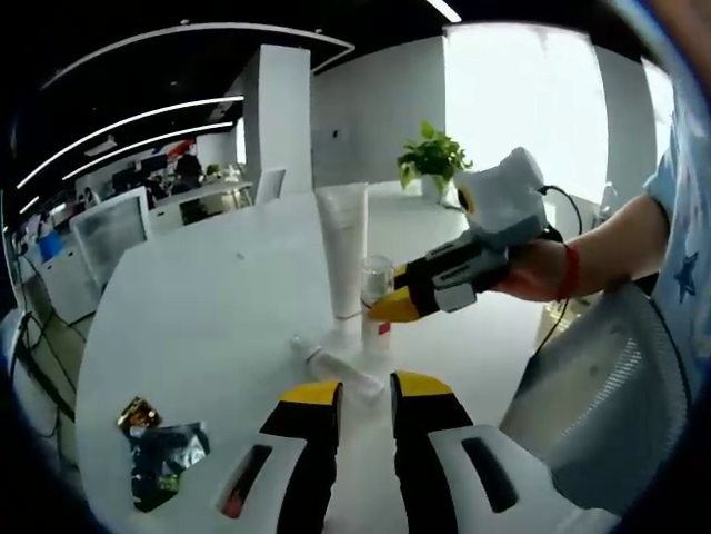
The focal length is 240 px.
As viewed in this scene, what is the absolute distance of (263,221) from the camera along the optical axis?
2.573 ft

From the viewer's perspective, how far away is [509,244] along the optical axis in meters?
0.165

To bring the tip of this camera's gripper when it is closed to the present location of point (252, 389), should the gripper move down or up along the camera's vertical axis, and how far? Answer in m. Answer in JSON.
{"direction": "down", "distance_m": 0.084}

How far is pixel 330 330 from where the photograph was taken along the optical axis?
30.5 centimetres

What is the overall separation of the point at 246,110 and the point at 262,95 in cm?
46.3

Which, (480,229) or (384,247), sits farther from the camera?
(384,247)

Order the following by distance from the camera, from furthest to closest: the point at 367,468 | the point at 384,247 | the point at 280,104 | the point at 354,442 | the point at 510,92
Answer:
the point at 280,104
the point at 510,92
the point at 384,247
the point at 354,442
the point at 367,468

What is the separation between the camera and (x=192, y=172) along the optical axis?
292.3 centimetres

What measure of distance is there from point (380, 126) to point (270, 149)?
141.4 cm

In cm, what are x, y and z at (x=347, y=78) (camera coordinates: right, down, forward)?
(-18.3, -274.8, 263.1)

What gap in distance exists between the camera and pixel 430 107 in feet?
6.954

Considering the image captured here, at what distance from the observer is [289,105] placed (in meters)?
2.369

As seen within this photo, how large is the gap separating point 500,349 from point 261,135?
2969mm

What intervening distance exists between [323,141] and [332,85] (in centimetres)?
97.4

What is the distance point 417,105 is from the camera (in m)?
2.213

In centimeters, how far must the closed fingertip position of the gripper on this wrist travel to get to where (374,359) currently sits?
14.9

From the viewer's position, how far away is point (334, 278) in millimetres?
255

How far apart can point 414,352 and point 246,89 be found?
3.556 meters

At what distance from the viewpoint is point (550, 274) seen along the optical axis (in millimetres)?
162

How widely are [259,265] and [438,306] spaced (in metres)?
0.406

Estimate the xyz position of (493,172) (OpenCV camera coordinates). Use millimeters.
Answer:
(104, -73, 151)

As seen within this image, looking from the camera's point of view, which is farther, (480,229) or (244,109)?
(244,109)

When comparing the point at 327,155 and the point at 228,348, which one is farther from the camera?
the point at 327,155

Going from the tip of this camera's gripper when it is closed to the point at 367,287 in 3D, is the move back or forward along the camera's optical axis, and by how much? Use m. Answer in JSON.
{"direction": "forward", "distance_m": 0.093}

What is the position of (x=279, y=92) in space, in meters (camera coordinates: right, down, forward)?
(-0.993, -2.149, 2.206)

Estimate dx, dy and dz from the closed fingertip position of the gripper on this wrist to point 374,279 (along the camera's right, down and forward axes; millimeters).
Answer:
(16, -39, 86)

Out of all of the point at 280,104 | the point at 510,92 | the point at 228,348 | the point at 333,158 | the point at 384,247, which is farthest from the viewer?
the point at 333,158
